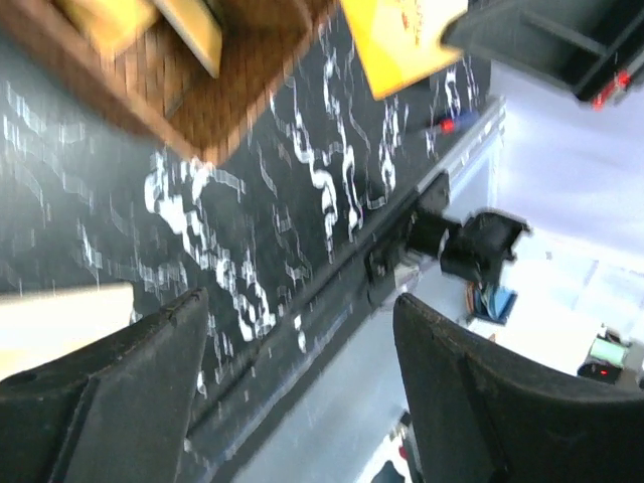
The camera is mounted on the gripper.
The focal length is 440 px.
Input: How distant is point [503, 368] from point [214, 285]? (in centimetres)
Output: Straight line: 32.4 cm.
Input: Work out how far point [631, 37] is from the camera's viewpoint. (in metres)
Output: Roughly 0.210 m from the viewpoint.
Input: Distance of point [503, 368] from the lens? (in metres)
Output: It's about 0.081 m away.
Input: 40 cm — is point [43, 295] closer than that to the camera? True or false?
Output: True.
